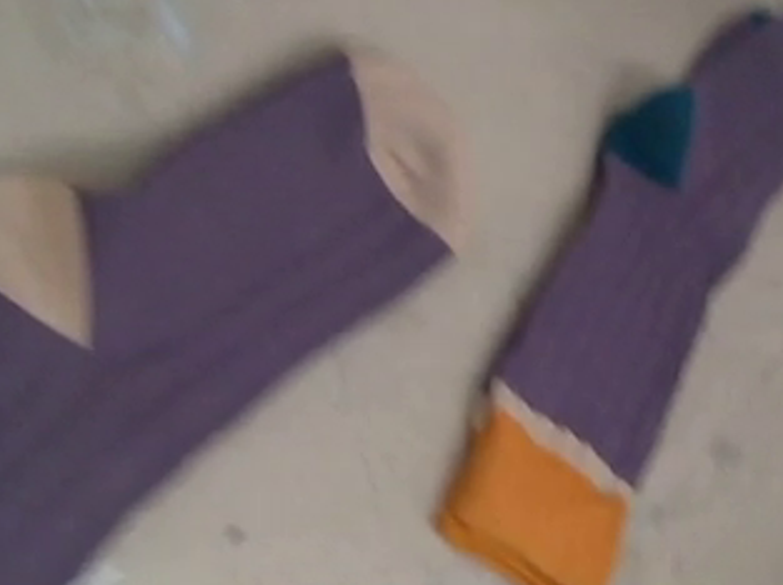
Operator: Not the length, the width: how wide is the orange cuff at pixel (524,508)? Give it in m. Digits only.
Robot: 0.049
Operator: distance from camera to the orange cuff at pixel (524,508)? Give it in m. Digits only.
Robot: 0.358
